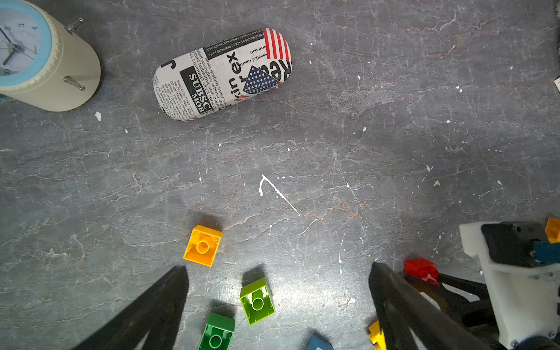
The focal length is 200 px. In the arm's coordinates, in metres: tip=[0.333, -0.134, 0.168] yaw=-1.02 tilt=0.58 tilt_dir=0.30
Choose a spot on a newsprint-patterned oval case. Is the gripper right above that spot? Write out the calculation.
Newsprint-patterned oval case: pixel (222, 73)
Going straight down, the gripper lands at: (260, 222)
Error right in the picture ≈ -0.044 m
Error up in the picture ≈ 0.157 m
Picture right, in the arm's axes = (cos(yaw), sin(yaw)) = (cos(-1.02), sin(-1.02)) = (0.523, -0.852)
Picture up, in the arm's axes = (-sin(yaw), cos(yaw)) = (0.852, 0.523)
Move = error right · picture right + error up · picture up = -0.044 · (0.523, -0.852) + 0.157 · (0.852, 0.523) = (0.111, 0.120) m
Goal = tip + move = (0.333, -0.134) + (0.111, 0.120) = (0.444, -0.014) m
Length of the move = √(0.111² + 0.120²) = 0.163 m
Lined up (within 0.02 m)? 0.163 ≥ 0.02, so no
